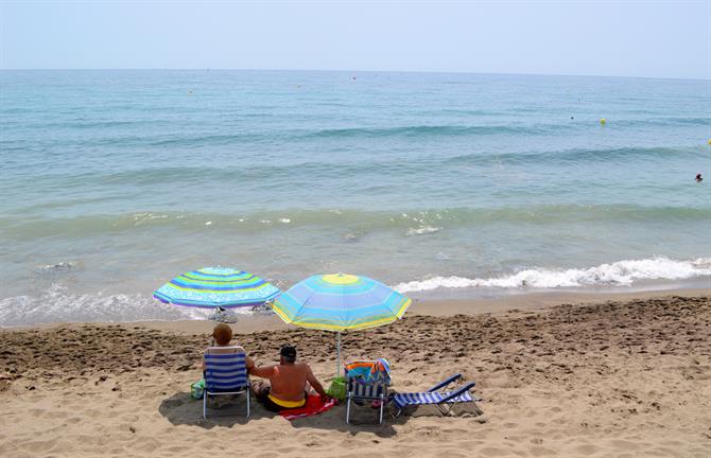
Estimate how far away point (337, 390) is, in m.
6.934
